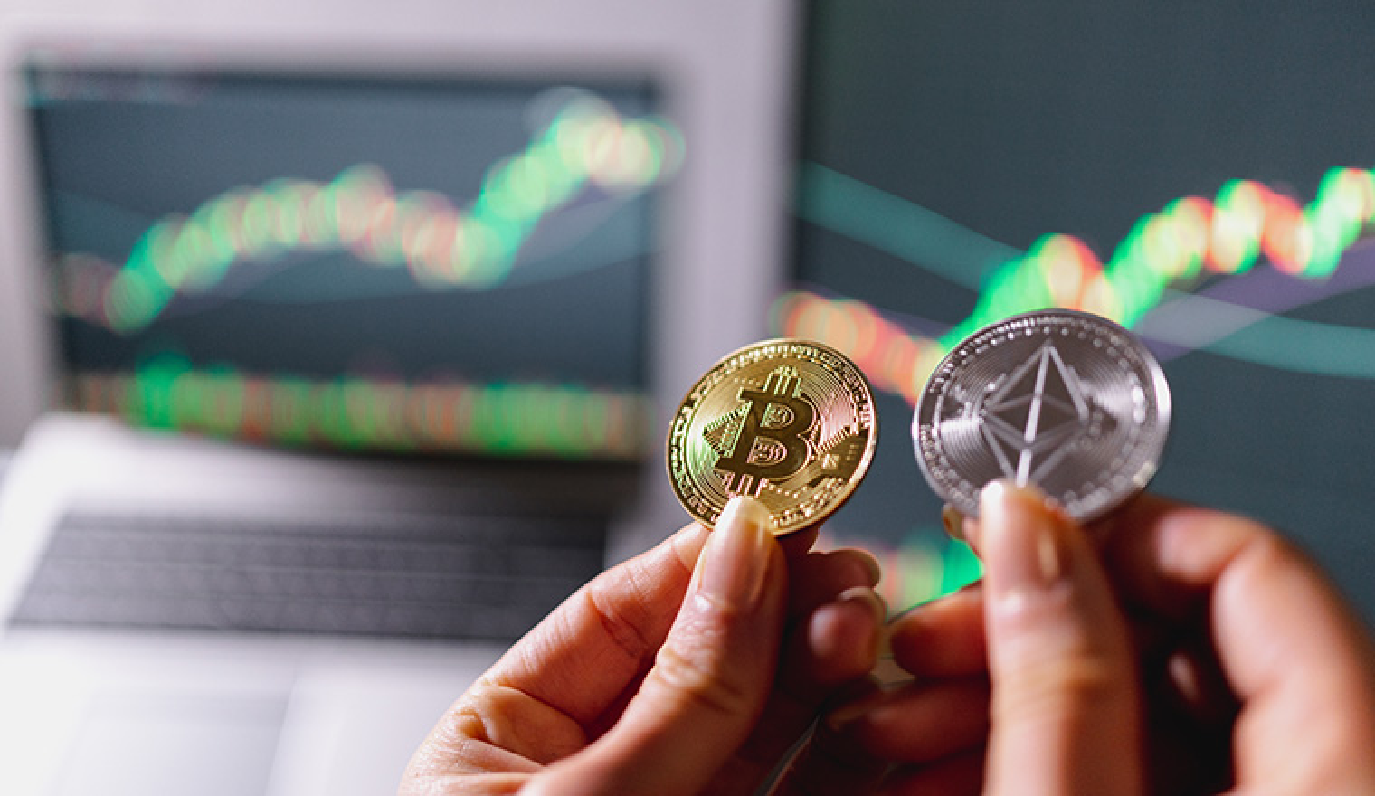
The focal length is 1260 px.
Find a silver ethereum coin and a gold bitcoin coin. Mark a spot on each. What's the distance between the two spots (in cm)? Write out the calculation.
Silver ethereum coin: at (1044, 413), depth: about 19.7 cm
Gold bitcoin coin: at (773, 433), depth: about 21.1 cm
Difference across the image: about 4.2 cm
Depth difference = 21.1 - 19.7 = 1.4 cm
Total distance = sqrt(difference across the image^2 + depth difference^2) = sqrt(4.2^2 + 1.4^2) = 4.4 cm
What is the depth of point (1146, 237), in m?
0.312
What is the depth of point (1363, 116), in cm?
26.8
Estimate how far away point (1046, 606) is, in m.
0.177
